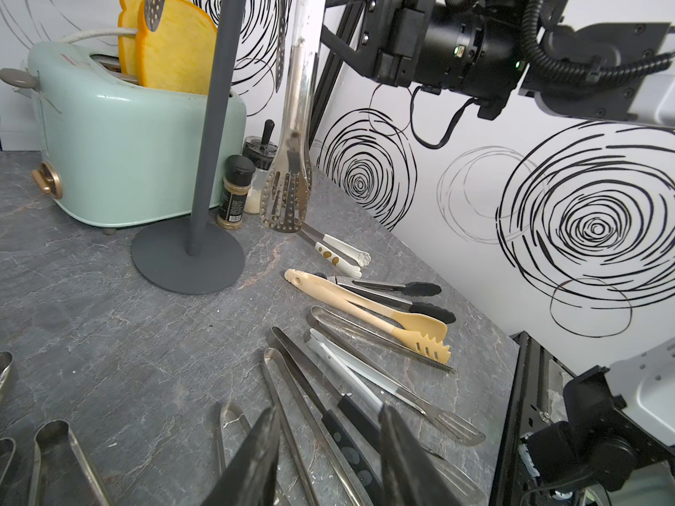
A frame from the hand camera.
[request] Please state the horizontal and vertical adjustment that aligns the gripper's axis with the mint-green toaster. Report lengths in millimetres. No need to be exact.
[reply] 213 millimeters to the left and 63 millimeters up
[request] Could you estimate how far the small jar at column 238, row 174 is from the fingertips of the gripper? Report lengths in millimetres. No need to be exact.
[reply] 366 millimeters
[request] With 200 millimeters more along my pointing direction, would I still be short of the mint-green toaster? Answer yes or no.
[reply] yes
